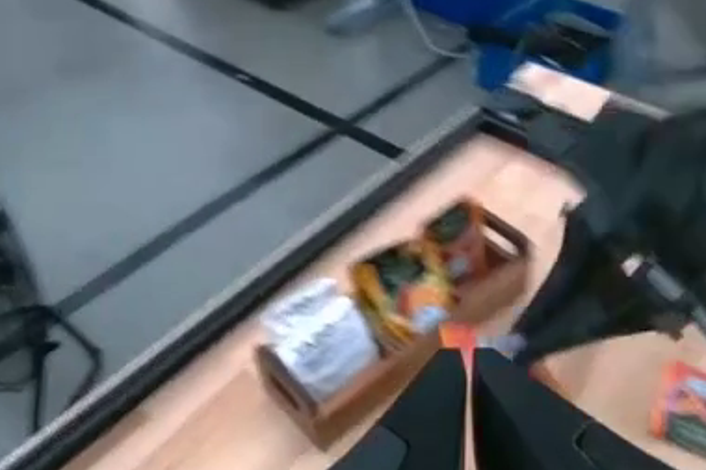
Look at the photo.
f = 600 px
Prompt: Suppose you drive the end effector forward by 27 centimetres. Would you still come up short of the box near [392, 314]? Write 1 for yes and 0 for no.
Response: 1

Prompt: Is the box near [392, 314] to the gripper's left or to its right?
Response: left

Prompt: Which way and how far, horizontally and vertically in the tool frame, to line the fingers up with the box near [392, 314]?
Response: 2.8 centimetres left, 14.1 centimetres down

